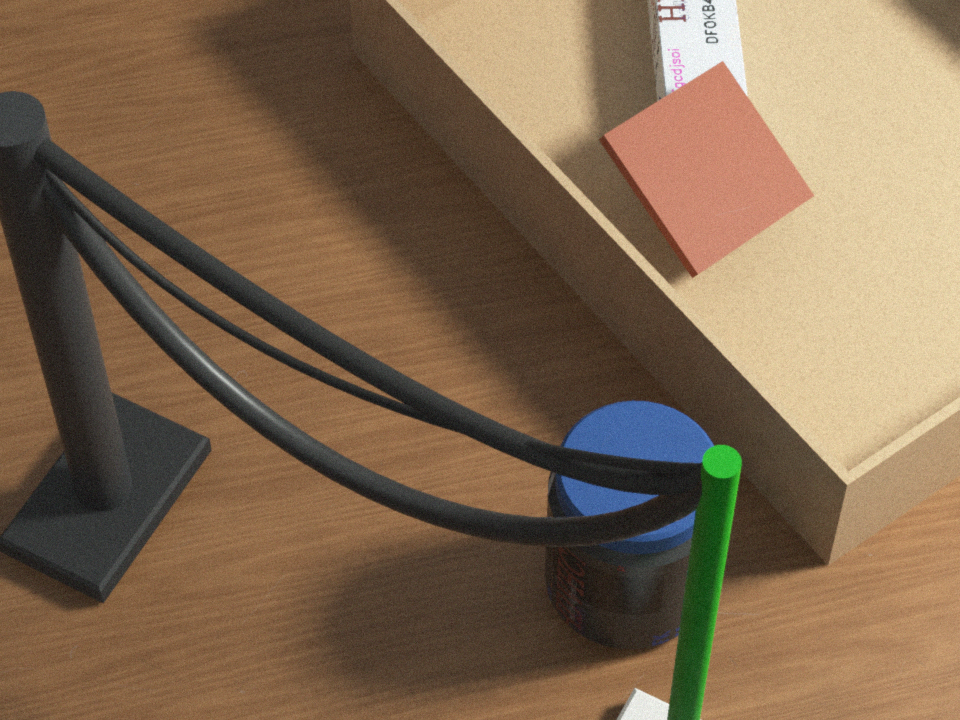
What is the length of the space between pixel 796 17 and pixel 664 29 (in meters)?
0.096

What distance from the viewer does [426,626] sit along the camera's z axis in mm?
1155

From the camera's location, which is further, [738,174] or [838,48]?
[838,48]

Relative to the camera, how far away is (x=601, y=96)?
1331 millimetres

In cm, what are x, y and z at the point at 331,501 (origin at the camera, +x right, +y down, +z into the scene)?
(-7.2, 6.9, 119.3)

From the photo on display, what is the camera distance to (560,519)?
3.216ft

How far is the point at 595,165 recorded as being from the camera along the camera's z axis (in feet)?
4.279

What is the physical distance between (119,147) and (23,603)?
27.7cm

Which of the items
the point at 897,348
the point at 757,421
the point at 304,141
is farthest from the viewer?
the point at 304,141

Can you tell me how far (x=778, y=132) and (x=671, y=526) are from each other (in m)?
0.327

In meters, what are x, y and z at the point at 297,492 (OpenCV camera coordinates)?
(-0.089, 0.065, 1.196)

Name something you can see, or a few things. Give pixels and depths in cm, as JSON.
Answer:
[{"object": "tile", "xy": [706, 168], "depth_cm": 123.8}]

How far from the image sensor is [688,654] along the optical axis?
99.4 cm

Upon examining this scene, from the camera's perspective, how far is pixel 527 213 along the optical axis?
4.139 feet

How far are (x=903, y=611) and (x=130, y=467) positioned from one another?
0.377 metres

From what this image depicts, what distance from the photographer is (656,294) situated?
1178 millimetres

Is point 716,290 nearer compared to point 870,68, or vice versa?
point 716,290

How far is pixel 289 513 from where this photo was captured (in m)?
1.190
